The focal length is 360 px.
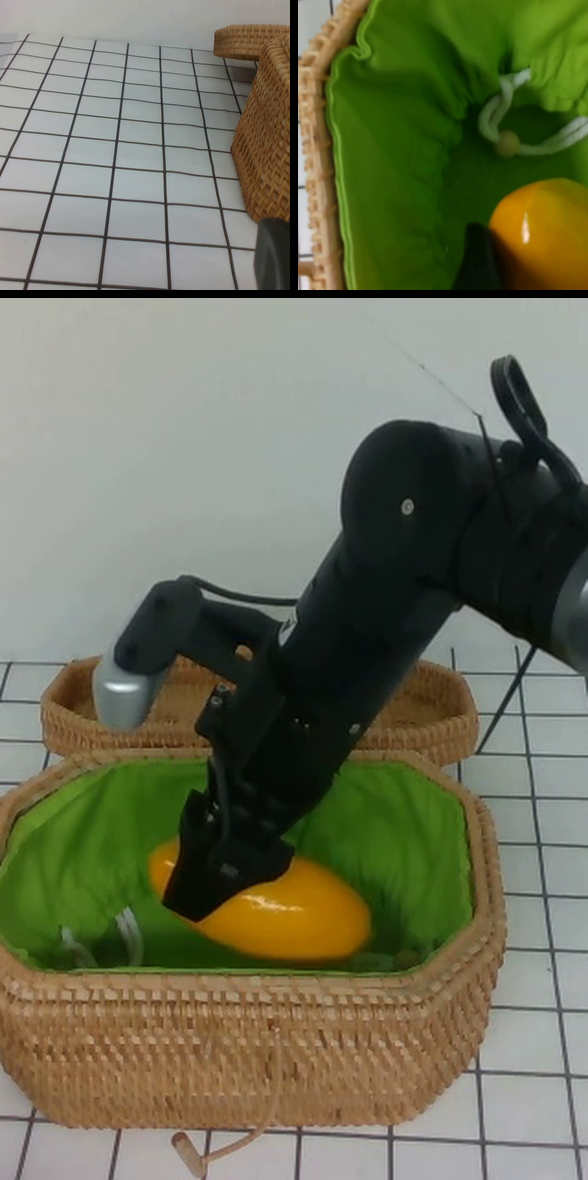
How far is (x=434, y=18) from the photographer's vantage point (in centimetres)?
15.1

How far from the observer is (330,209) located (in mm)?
118

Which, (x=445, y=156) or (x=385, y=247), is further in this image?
(x=445, y=156)

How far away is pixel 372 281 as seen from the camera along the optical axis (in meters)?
0.127

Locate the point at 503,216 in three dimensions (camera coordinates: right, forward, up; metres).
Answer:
(0.019, 0.114, -0.022)

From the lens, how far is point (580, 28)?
168 millimetres

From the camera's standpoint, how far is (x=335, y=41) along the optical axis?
124mm

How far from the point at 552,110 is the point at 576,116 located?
0.055 ft

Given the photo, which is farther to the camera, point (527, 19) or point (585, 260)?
point (527, 19)

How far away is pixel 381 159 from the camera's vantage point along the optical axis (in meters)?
0.144

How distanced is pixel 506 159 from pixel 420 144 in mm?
63

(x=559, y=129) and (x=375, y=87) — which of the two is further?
(x=559, y=129)

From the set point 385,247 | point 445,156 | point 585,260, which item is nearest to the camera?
point 585,260

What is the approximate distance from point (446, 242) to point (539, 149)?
0.078 metres

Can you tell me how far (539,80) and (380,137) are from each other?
0.091m

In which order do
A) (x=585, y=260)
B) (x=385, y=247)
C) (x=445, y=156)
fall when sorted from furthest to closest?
(x=445, y=156) → (x=385, y=247) → (x=585, y=260)

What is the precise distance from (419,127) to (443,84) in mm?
23

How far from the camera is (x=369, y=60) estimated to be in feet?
0.430

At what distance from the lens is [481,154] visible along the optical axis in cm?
22.0

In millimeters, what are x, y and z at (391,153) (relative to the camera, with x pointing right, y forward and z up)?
(-22, 153, -3)

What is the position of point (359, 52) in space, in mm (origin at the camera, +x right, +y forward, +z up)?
(-30, 128, 33)

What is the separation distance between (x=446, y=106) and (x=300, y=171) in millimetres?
140

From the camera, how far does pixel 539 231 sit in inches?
4.09
